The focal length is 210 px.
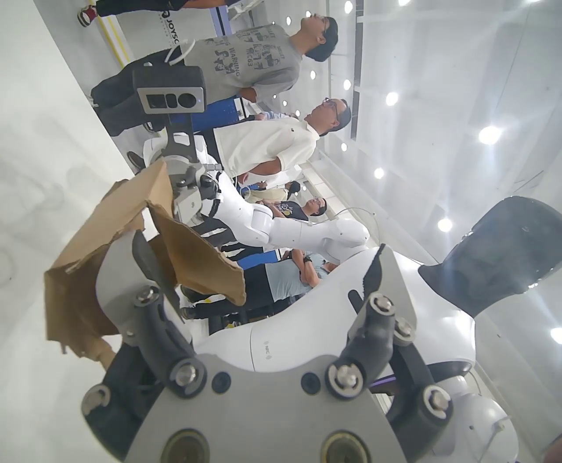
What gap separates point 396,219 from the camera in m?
3.851

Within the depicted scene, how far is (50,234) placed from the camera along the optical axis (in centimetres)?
28.5

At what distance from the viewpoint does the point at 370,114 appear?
349.5cm

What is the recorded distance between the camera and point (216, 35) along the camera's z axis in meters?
2.042

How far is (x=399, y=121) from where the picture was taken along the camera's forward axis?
302.7cm

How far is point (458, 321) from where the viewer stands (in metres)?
0.370

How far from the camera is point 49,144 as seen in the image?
0.320 m

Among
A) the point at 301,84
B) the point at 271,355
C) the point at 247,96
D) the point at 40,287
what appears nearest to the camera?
the point at 40,287

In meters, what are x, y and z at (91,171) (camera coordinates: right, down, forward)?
(-0.363, -0.131, 0.413)

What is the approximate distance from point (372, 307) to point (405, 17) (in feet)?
12.567

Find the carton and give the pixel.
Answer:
(88, 246)

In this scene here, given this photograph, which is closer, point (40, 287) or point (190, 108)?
point (190, 108)

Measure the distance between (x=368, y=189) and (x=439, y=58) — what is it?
238.9cm

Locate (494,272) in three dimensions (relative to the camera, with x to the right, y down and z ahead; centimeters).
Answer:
(43.5, 7.2, 37.5)

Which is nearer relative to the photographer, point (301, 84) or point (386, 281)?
point (386, 281)

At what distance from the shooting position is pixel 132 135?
1882mm

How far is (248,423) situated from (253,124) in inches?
55.00

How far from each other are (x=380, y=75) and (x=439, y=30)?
1.037 m
